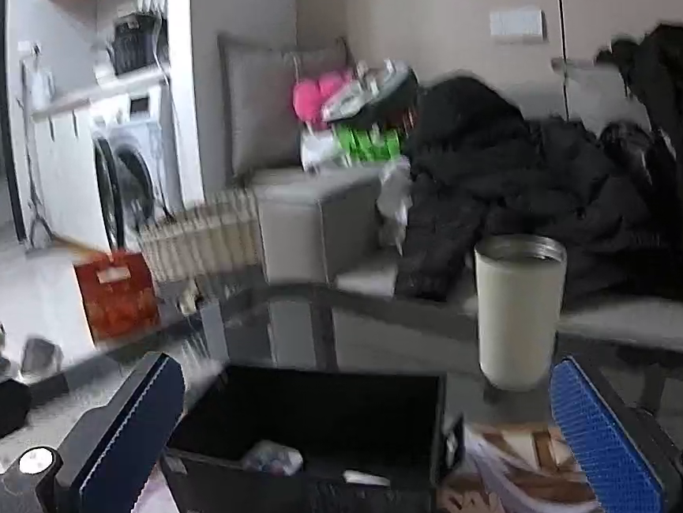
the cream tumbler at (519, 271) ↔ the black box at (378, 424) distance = 17 cm
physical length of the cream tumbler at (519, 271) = 15 cm
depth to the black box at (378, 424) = 36 cm
